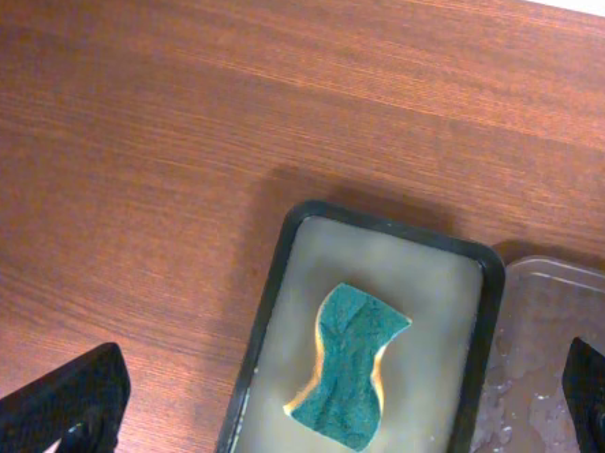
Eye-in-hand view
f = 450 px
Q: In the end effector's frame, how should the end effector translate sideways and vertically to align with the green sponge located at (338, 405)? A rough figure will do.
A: Move the gripper 1 centimeter to the left and 22 centimeters down.
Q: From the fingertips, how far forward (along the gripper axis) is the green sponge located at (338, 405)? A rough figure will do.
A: 17 centimeters more.
